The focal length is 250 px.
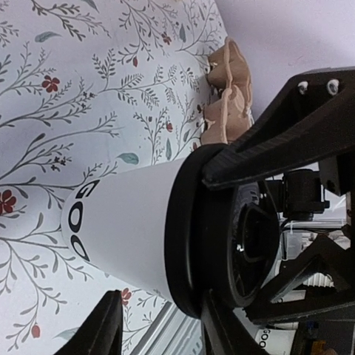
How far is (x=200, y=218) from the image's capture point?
0.303 ft

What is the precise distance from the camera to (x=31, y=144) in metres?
0.144

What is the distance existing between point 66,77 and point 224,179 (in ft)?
0.484

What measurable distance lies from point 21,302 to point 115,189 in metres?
0.102

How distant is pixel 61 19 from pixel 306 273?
10.08 inches

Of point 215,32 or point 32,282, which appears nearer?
point 32,282

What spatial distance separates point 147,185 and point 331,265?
4.63 inches

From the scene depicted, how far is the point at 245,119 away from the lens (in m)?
0.370

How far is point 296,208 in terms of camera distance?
1.028 feet

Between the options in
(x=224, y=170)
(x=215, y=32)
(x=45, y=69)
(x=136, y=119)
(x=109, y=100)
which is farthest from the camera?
(x=215, y=32)

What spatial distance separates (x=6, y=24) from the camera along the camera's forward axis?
121 mm

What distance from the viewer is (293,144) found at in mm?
77

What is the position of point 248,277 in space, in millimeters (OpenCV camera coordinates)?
(34, 47, 110)

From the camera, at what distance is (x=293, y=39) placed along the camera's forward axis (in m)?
0.459

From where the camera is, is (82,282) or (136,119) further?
(136,119)

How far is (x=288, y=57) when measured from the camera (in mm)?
488

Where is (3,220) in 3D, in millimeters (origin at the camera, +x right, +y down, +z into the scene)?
(-104, 26, 125)
